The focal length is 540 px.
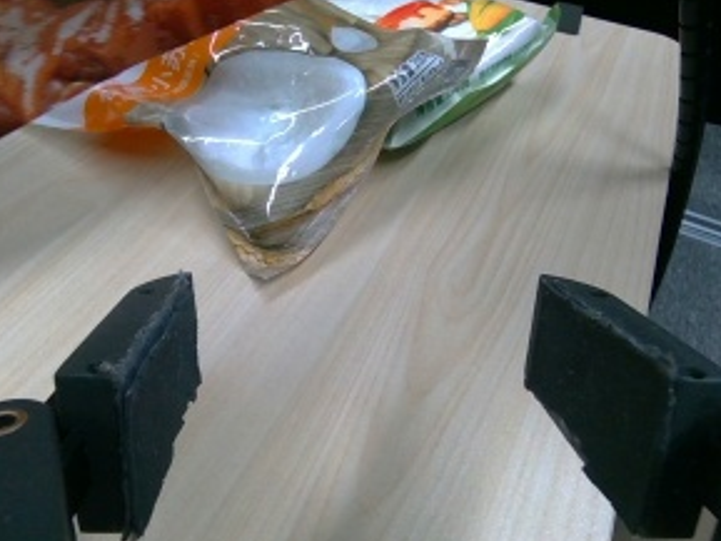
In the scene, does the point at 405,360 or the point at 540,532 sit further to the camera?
the point at 405,360

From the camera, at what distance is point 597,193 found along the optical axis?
0.274 meters

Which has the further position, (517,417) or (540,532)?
(517,417)

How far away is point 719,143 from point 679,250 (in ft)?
1.606

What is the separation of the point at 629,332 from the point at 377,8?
0.878 feet

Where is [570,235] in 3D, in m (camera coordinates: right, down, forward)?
(0.094, -0.016, 0.252)

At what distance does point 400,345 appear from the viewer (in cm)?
20.3

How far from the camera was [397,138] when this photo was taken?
26.1 centimetres

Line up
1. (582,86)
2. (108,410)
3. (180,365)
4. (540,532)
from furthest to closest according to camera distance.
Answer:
(582,86), (540,532), (180,365), (108,410)

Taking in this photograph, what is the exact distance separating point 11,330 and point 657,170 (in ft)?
1.008

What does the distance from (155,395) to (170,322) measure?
13 millimetres

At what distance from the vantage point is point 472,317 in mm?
214

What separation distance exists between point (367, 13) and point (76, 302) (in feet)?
0.697

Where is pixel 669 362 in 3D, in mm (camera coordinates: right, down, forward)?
(40, 12, 73)

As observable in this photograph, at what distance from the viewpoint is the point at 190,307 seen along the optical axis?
98 millimetres

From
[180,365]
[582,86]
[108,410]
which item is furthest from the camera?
[582,86]

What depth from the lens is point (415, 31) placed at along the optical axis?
0.274 meters

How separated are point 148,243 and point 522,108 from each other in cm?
22.1

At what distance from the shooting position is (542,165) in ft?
0.930

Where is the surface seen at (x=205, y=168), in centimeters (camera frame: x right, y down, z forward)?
(-6.3, -4.2, 21.7)

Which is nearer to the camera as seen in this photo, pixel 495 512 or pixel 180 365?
pixel 180 365

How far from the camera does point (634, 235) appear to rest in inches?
10.07

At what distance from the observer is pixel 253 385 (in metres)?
0.185
